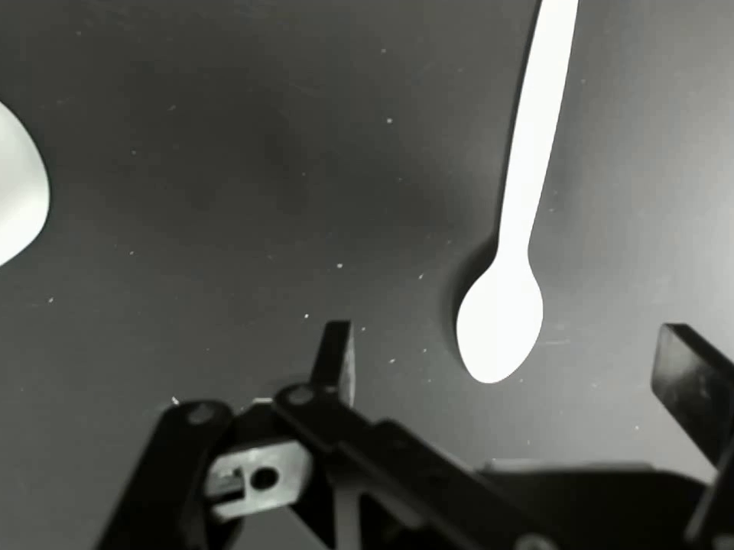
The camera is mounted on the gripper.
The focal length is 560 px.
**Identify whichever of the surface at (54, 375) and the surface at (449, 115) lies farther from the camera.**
The surface at (54, 375).

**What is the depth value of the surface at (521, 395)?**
22.6 centimetres.

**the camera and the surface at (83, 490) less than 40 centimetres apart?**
Yes.

